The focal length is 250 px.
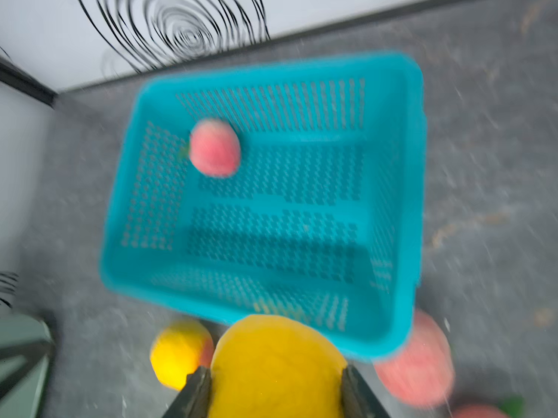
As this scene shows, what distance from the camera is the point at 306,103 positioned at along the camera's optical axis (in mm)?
310

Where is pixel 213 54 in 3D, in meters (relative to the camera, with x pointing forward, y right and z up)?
(0.485, -0.127, 0.281)

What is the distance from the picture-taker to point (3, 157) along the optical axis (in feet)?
1.781

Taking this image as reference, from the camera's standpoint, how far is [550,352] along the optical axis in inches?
9.82

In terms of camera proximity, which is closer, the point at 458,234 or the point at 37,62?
the point at 458,234

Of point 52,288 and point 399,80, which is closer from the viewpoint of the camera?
point 399,80

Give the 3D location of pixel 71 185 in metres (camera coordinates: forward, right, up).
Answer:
(0.513, -0.431, 0.046)

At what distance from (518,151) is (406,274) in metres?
0.216

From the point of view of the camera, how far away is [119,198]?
1.050 feet

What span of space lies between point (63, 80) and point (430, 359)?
84.3 cm

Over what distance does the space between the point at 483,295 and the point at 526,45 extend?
0.282 metres

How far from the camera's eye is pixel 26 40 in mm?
486

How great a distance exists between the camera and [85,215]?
48.3 cm

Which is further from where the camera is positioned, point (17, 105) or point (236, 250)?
point (17, 105)

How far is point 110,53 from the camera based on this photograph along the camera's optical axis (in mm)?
506

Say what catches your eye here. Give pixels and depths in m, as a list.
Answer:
- basket (274,237): 0.354 m
- pink peach (215,147): 0.338 m
- yellow peach (274,374): 0.082 m

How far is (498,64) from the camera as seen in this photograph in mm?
310

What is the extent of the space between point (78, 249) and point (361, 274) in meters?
0.511
